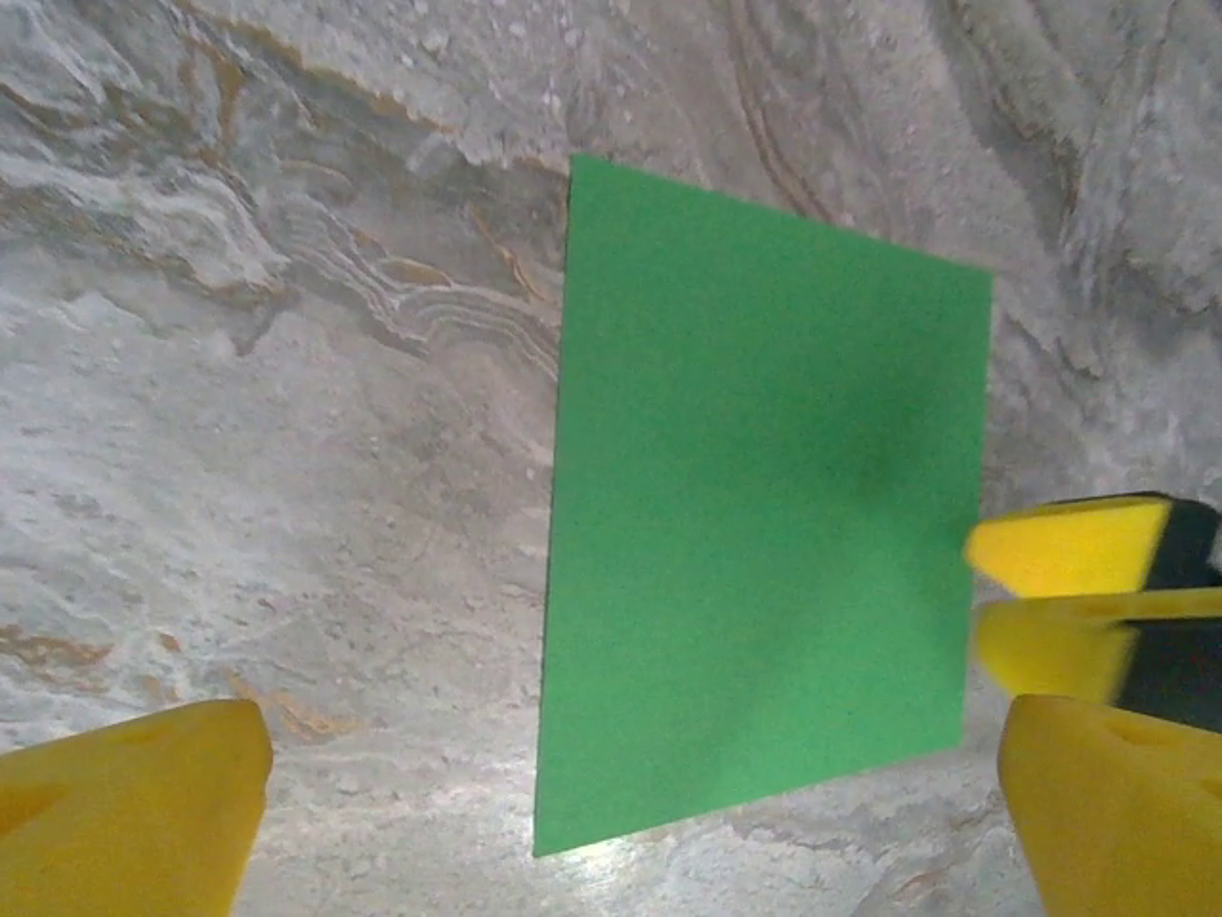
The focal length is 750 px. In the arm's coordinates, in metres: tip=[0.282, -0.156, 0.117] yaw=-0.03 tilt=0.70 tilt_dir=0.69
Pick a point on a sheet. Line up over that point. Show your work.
Sheet: at (764, 516)
Spot straight below the gripper: (401, 604)
Offset right in the image ≈ 0.117 m
Offset up in the image ≈ 0.017 m
Image right, in the arm's axes = (cos(yaw), sin(yaw)) = (cos(-0.03), sin(-0.03)) = (1.000, -0.030)
Image up, in the arm's axes = (-sin(yaw), cos(yaw)) = (0.030, 1.000)
Move = offset right × image right + offset up × image up = 0.117 × (1.000, -0.030) + 0.017 × (0.030, 1.000) = (0.118, 0.013) m
Goal = tip + move = (0.282, -0.156) + (0.118, 0.013) = (0.400, -0.143) m
Distance to move = √(0.118² + 0.013²) = 0.119 m
Lined up to begin with (within 0.02 m)? 0.119 ≥ 0.02, so no
